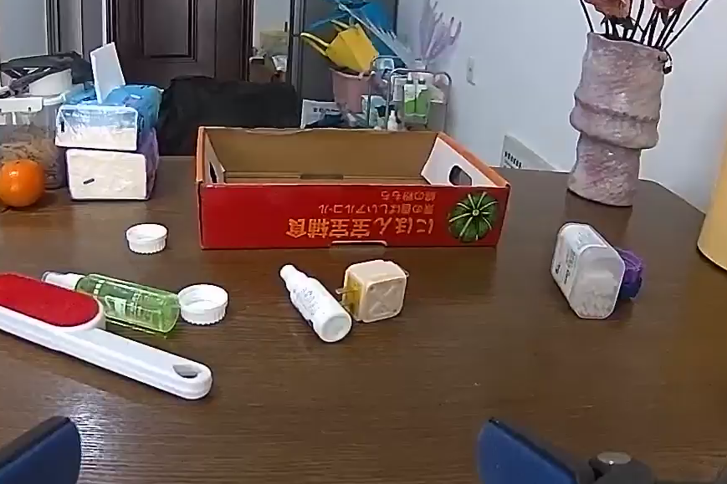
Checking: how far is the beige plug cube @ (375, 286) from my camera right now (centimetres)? ~50.4 centimetres
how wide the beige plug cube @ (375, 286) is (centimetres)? ~5.2 centimetres
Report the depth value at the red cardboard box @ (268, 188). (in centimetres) ~60.5 centimetres
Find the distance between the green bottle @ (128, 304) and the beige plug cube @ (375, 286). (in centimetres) ~19.9 centimetres
